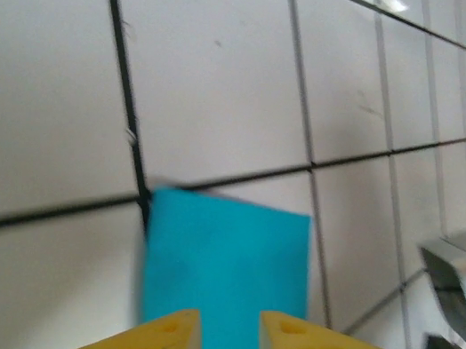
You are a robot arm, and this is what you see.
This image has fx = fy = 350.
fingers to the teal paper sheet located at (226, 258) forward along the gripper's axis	2.0 in.
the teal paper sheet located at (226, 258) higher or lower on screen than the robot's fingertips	Higher.
